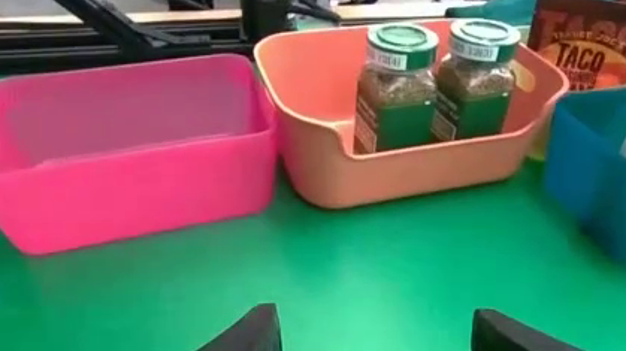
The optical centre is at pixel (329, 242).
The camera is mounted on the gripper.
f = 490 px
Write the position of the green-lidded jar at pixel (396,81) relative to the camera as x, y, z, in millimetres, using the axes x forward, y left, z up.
(299, -38, 101)

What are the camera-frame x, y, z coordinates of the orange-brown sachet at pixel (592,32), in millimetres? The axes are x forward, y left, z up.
(340, -183, 150)

